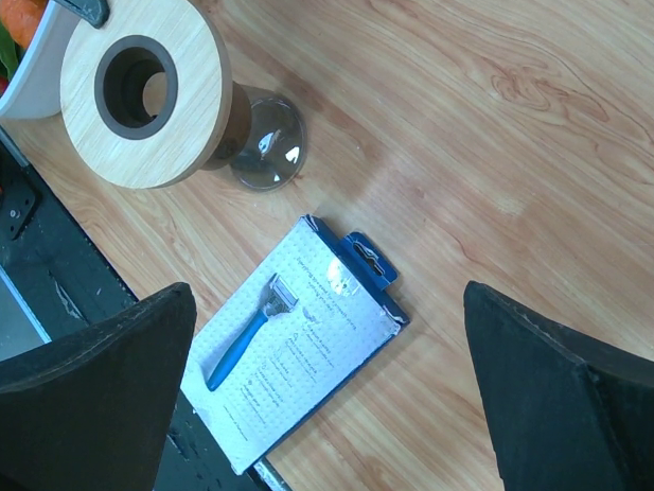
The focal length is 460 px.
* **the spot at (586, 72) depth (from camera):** 30 centimetres
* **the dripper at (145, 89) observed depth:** 29 centimetres
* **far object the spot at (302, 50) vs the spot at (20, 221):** the spot at (20, 221)
